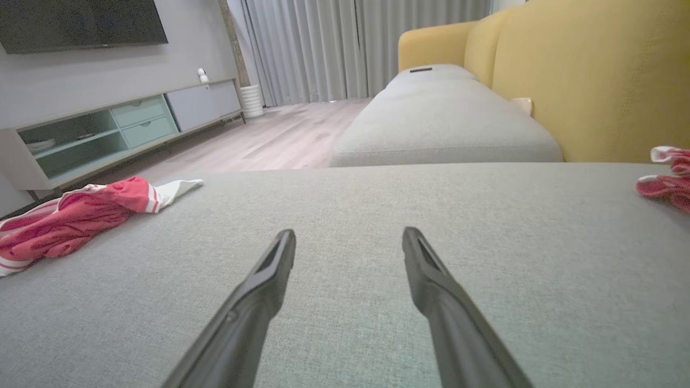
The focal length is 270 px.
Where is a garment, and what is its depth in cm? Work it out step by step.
Position in the image: (70, 218)
Edge pixels: (83, 187), (102, 231)
Apparent size = √((102 − 83)² + (231 − 187)²) = 48 px
Real size ≈ 6.4 cm
Distance from the camera = focal length × real size ÷ apparent size = 270 × 6.4 ÷ 48 = 36.0 cm
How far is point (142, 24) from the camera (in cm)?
214.7
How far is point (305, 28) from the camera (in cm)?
339.5
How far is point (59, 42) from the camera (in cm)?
161.6
